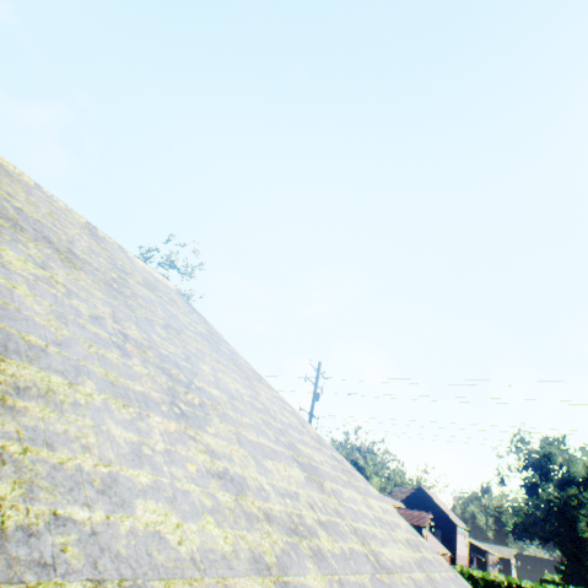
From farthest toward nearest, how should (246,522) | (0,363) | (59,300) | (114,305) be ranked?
(114,305), (59,300), (246,522), (0,363)

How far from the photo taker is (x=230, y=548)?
2840mm

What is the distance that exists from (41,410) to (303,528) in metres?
2.76

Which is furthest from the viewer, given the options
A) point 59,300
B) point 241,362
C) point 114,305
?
point 241,362

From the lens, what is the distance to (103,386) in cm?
322

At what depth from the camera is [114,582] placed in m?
1.94

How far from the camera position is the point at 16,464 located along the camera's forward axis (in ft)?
6.64

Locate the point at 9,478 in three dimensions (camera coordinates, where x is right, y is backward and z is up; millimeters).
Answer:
(-1276, -1935, -817)

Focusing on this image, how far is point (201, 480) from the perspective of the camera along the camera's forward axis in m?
3.25

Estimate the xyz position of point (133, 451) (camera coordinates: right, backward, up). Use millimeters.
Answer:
(-1081, -2848, -1050)

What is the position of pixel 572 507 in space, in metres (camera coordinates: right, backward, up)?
(51.71, -73.37, -39.13)

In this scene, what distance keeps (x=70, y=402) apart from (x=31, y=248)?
7.73 ft

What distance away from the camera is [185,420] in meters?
3.91

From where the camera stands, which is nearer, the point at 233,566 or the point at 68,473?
the point at 68,473

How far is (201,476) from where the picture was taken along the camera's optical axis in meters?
3.30

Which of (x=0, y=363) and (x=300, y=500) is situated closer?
(x=0, y=363)

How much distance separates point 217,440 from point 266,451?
1.11 meters

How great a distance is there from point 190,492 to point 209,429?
1176mm

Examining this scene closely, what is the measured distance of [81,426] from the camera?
8.61 feet

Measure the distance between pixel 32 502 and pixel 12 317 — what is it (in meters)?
1.56

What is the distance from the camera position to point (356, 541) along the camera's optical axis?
16.3 ft

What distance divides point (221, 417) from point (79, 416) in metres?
2.20

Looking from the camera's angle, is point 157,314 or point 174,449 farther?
point 157,314
